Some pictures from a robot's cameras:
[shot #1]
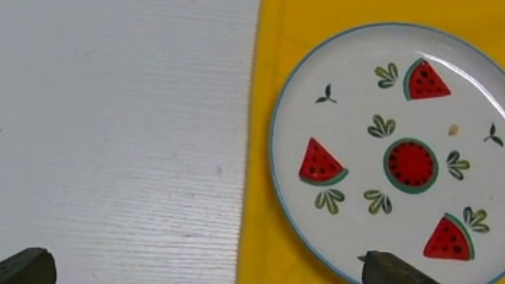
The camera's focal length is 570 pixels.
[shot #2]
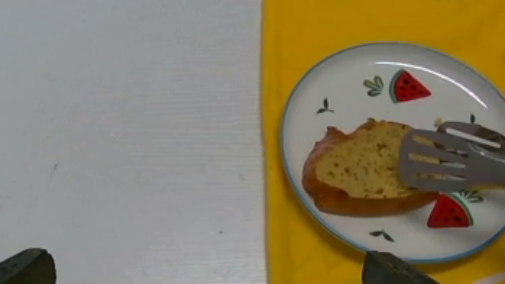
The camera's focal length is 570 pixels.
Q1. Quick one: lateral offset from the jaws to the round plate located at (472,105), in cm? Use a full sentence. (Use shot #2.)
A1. The lateral move that lines the hand up with the round plate located at (472,105) is 21.7 centimetres right.

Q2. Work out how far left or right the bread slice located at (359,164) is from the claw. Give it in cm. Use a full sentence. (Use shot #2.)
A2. Measured left/right from the fingertips, the bread slice located at (359,164) sits 10.7 centimetres right.

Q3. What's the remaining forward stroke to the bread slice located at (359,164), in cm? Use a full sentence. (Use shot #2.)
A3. Ignoring sideways offset, the bread slice located at (359,164) is ahead of the fingertips along the gripper's pointing direction by 21.8 centimetres.

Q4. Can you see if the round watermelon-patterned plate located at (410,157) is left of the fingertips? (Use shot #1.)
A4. No.

